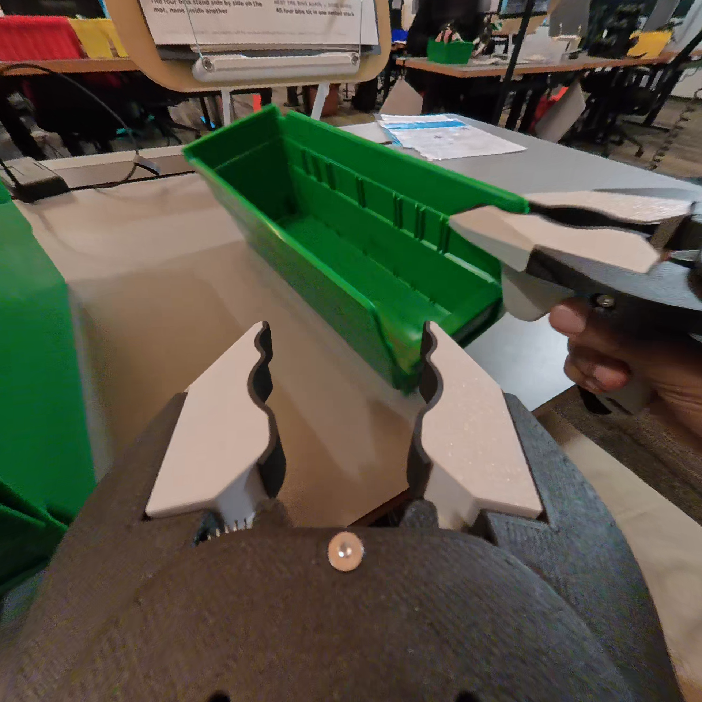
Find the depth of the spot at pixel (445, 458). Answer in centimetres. around 7.1 centimetres
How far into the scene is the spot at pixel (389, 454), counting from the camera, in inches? around 7.2 inches
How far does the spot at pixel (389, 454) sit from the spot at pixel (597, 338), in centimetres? around 12.5 centimetres
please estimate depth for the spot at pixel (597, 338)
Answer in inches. around 5.5 inches
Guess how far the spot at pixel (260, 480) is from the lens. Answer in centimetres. around 6.8 centimetres
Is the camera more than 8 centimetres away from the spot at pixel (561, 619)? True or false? false
